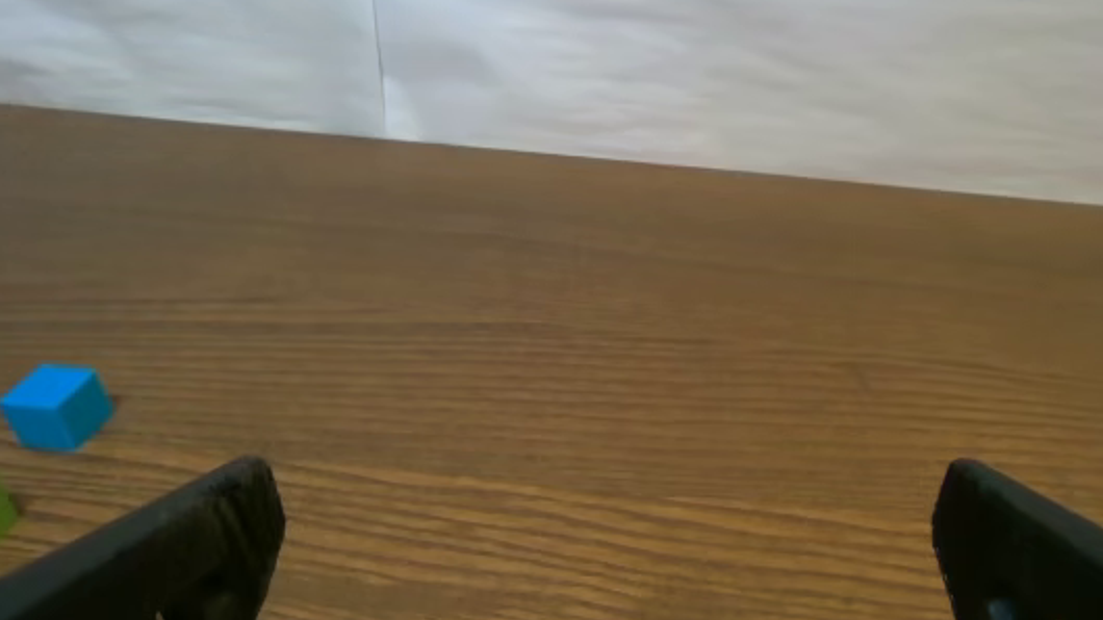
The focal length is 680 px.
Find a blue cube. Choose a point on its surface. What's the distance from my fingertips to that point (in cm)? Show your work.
Where the fingertips would meet: pixel (607, 489), depth ≈ 9.9 cm
Blue cube: pixel (53, 408), depth ≈ 29.5 cm
Ahead = object depth - fingertip depth = 29.5 - 9.9 = 19.6 cm
Right of the fingertips ≈ -24.2 cm
Down from the fingertips ≈ 2.6 cm
Straight-line distance = √(ahead² + right² + down²) = √(19.6² + (-24.2)² + 2.6²) = 31.2 cm
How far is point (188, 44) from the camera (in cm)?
59.8
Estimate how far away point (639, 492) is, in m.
0.313
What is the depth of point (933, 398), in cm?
38.3
